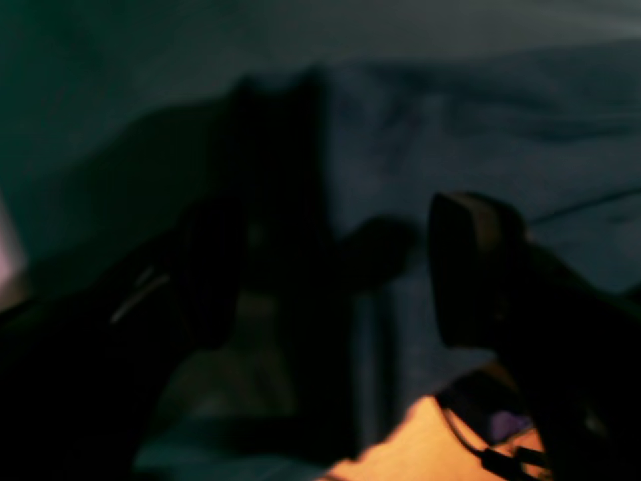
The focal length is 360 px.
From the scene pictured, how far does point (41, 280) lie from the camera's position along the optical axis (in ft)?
0.35

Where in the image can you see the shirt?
(547, 134)

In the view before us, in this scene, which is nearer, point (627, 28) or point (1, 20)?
point (1, 20)

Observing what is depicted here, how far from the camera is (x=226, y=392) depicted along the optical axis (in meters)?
0.13

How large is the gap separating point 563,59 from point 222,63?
15.8cm

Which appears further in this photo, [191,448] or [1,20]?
[191,448]

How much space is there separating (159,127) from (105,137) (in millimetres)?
14

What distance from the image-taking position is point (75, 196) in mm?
105

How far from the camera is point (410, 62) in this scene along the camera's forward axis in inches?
5.40

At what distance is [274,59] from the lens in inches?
4.66

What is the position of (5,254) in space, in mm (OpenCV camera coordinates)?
(-82, 4, 100)

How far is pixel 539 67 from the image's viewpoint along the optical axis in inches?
6.22

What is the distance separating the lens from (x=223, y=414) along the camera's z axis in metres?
0.13

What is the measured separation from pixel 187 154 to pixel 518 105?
139 mm

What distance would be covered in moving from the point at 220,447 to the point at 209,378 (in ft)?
0.09

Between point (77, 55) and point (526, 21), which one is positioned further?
point (526, 21)

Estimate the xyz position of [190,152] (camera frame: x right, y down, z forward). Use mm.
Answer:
(-39, -27, 115)

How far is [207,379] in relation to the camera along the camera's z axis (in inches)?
5.10
